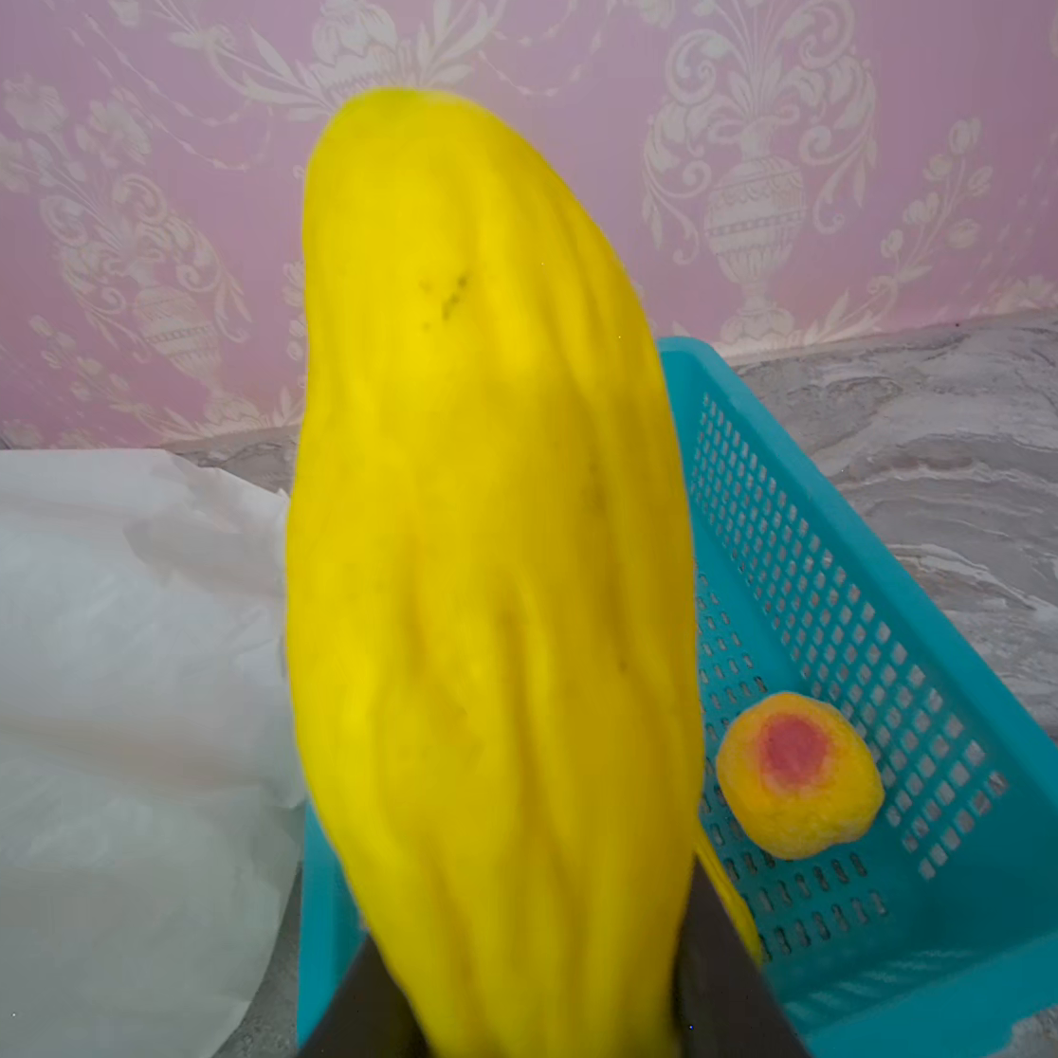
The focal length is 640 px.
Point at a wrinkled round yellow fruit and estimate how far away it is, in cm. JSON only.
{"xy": [796, 765], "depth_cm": 28.0}
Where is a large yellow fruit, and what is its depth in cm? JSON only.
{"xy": [519, 393], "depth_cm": 6.9}
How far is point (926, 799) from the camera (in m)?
0.271
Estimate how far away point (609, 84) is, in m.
0.492
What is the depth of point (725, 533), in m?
0.433
